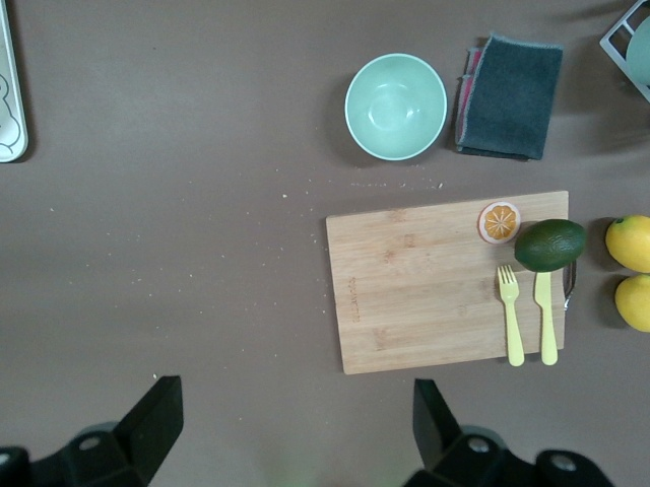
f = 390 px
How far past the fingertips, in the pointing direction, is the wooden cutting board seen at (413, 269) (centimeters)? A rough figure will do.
The wooden cutting board is 38 cm ahead.
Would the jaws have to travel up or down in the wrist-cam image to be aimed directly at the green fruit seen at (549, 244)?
Looks like up.
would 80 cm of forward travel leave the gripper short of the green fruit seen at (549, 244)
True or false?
false
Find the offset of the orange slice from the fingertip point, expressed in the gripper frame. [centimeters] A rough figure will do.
25 cm to the right, 5 cm up and 37 cm forward, gripper frame.
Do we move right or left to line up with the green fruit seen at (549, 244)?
I'm going with right.
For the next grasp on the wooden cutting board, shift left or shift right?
Right, judging by the image.
